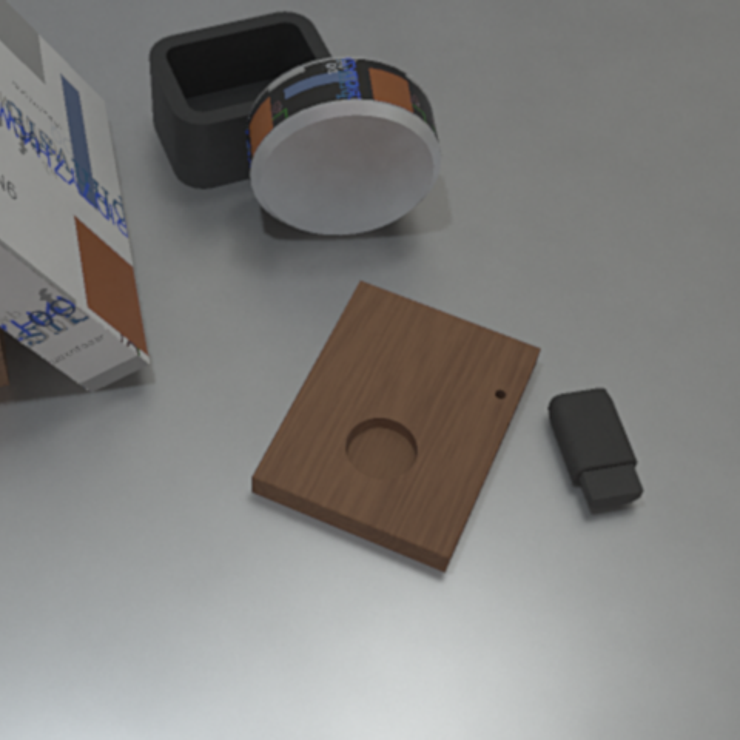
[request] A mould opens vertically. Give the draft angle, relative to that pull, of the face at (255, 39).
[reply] 0°.
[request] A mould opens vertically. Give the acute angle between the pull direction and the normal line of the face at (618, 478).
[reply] 0°.
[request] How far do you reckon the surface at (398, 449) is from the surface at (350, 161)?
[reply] 0.128 m.
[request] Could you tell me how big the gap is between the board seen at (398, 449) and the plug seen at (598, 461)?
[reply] 0.012 m.
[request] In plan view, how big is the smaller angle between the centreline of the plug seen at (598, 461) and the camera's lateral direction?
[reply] 76°.
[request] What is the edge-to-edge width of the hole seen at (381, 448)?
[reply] 0.030 m.
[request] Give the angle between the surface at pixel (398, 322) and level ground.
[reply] 0°.
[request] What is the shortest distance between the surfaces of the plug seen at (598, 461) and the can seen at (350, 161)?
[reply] 0.111 m.
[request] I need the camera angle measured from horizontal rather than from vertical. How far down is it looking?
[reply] 55°.
